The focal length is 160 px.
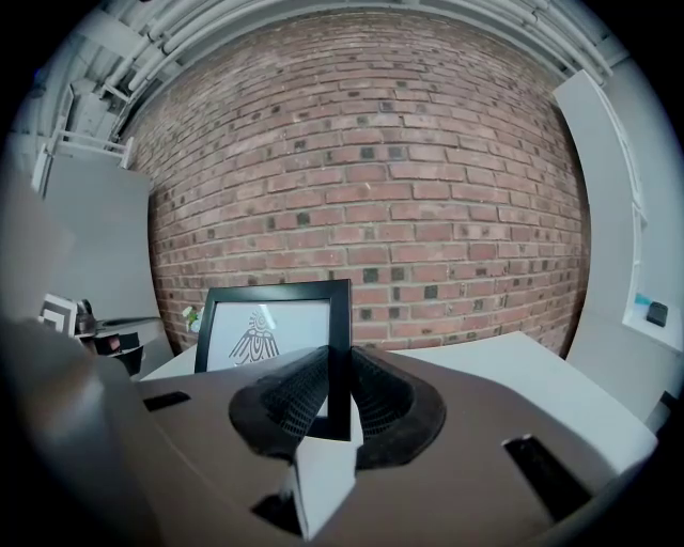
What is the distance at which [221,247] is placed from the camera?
48.1cm

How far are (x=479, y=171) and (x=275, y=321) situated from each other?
2.065 feet

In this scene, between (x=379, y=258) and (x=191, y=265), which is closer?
(x=379, y=258)

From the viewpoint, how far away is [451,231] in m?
0.397

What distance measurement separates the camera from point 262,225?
0.453 metres

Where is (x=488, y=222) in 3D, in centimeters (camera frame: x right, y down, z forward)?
(44.4, -14.9, 37.6)

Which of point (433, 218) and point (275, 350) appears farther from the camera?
point (433, 218)

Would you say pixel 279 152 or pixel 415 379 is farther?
pixel 279 152

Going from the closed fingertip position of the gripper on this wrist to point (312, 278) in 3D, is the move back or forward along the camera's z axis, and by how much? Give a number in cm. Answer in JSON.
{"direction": "forward", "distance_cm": 35.5}

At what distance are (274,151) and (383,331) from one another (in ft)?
2.133

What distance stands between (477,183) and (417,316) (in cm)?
44.5

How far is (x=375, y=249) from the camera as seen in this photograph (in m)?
0.430

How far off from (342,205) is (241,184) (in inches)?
13.62

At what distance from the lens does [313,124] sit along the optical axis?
0.385 m

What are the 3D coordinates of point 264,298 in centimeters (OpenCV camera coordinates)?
(-6.6, 2.3, 12.9)

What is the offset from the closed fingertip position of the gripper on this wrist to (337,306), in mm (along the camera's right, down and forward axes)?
(4, -27, 14)

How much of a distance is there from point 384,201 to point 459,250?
0.256 m

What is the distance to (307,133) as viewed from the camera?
392mm

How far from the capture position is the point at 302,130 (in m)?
0.392

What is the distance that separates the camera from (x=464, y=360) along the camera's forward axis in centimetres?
34.1

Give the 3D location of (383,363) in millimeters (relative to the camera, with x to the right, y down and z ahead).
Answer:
(24, 53, 84)

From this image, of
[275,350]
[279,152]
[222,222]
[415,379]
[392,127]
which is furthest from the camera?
[222,222]

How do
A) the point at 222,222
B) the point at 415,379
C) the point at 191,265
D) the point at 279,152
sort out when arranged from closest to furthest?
the point at 415,379 → the point at 279,152 → the point at 222,222 → the point at 191,265

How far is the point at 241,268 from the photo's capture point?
483 millimetres

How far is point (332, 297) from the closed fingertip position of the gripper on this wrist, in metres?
0.037

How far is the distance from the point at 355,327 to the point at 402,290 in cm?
17.7

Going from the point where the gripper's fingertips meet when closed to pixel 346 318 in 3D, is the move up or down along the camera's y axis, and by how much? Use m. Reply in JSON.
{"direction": "up", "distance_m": 0.018}
